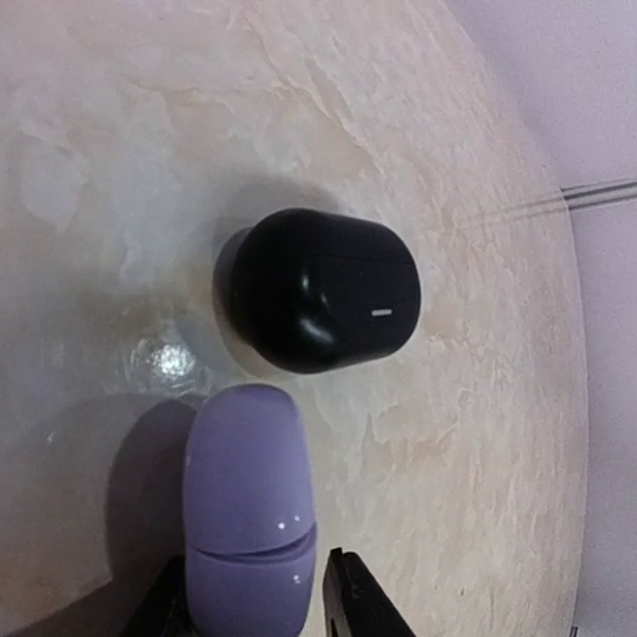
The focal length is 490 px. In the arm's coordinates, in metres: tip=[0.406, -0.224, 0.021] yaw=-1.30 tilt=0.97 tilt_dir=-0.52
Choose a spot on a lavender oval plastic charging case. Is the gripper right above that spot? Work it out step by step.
Lavender oval plastic charging case: at (246, 532)
Going straight down, the gripper lands at: (217, 560)
Error right in the picture ≈ -0.019 m, ignoring height (the point only appears right of the landing spot because of the viewpoint)
Error up in the picture ≈ 0.016 m
Picture right, in the arm's axes = (cos(yaw), sin(yaw)) = (cos(-1.30), sin(-1.30)) = (0.267, -0.964)
Picture up, in the arm's axes = (-sin(yaw), cos(yaw)) = (0.964, 0.267)
Move = error right · picture right + error up · picture up = -0.019 · (0.267, -0.964) + 0.016 · (0.964, 0.267) = (0.010, 0.023) m
Target = tip + move = (0.406, -0.224) + (0.010, 0.023) = (0.416, -0.201) m
Length of the move = √(0.010² + 0.023²) = 0.025 m
Lined up (within 0.02 m)? 0.025 ≥ 0.02, so no
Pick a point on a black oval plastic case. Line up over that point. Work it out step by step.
Black oval plastic case: at (322, 290)
Going straight down, the gripper lands at: (217, 560)
Error right in the picture ≈ 0.010 m
Error up in the picture ≈ 0.059 m
Picture right, in the arm's axes = (cos(yaw), sin(yaw)) = (cos(-1.30), sin(-1.30)) = (0.267, -0.964)
Picture up, in the arm's axes = (-sin(yaw), cos(yaw)) = (0.964, 0.267)
Move = error right · picture right + error up · picture up = 0.010 · (0.267, -0.964) + 0.059 · (0.964, 0.267) = (0.060, 0.006) m
Target = tip + move = (0.406, -0.224) + (0.060, 0.006) = (0.466, -0.218) m
Length of the move = √(0.060² + 0.006²) = 0.060 m
Already lined up (within 0.02 m)? 0.060 ≥ 0.02, so no
